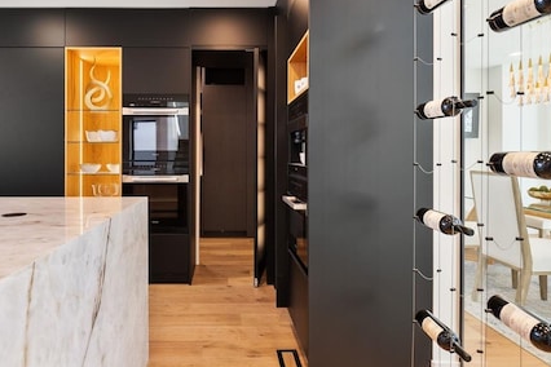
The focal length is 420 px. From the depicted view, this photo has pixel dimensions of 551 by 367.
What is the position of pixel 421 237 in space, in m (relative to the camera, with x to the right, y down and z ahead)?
(0.71, 0.26, 2.19)

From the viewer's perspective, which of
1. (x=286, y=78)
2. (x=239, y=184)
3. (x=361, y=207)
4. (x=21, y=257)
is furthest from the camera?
(x=239, y=184)

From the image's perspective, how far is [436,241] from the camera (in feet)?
7.22

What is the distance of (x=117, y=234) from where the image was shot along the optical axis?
1.55 meters

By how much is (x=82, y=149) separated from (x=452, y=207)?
3.18m

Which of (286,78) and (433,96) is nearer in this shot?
(433,96)

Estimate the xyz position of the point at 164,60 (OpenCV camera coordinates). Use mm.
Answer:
(-1008, -1122, 3658)

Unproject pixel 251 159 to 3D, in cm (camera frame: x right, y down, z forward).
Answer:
(-35, -34, 585)

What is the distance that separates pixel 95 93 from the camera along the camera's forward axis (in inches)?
150

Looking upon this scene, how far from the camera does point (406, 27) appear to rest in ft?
6.99

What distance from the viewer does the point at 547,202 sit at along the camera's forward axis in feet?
5.57

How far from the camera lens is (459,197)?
2190 millimetres

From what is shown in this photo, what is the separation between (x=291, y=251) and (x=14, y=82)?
9.44 ft

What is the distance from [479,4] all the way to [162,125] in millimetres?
2633

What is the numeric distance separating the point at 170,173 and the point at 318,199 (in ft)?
6.70

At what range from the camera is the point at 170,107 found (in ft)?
12.1

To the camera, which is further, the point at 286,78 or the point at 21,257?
the point at 286,78

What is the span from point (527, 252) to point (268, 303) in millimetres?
2076

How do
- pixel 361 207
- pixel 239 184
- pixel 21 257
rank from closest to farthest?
pixel 21 257 < pixel 361 207 < pixel 239 184

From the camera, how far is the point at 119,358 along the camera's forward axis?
1628 millimetres

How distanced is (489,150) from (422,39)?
2.13 feet

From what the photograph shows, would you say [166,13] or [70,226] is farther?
[166,13]

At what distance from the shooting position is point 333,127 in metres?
2.13
